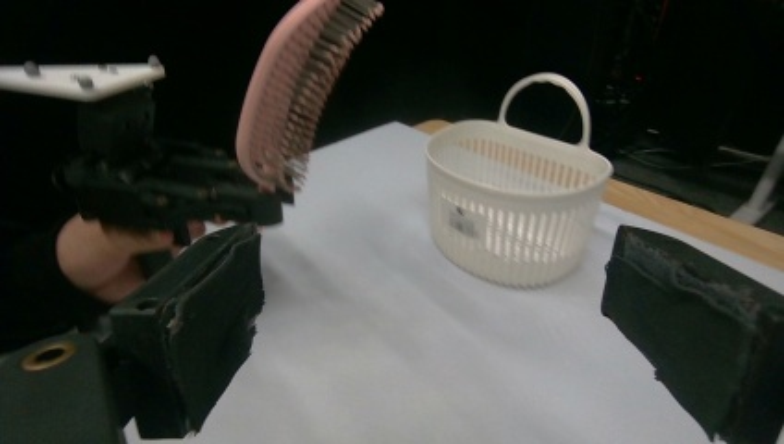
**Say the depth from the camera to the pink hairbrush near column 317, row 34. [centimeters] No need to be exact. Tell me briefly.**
I'd say 19 cm.

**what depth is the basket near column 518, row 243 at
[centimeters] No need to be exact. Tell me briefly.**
The basket near column 518, row 243 sits about 32 cm away.

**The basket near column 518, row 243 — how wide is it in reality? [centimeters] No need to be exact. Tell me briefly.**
Probably around 15 cm.

